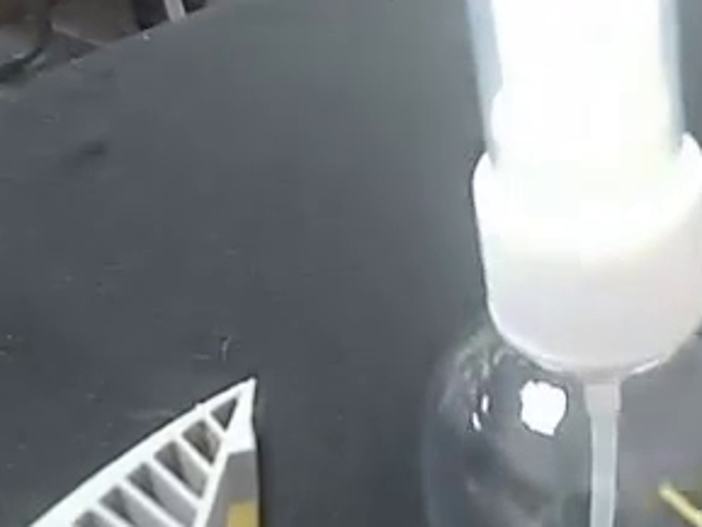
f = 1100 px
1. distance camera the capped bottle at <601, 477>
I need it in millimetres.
110 millimetres, roughly.
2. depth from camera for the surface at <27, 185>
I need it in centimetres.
37.2 centimetres.
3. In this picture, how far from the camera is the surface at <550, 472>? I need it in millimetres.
Somewhere near 111 millimetres.
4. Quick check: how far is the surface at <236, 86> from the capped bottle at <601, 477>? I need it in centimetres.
Best guess: 32.2 centimetres.
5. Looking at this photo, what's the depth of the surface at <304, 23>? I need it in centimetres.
Close to 45.1 centimetres.
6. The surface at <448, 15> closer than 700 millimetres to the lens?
Yes.
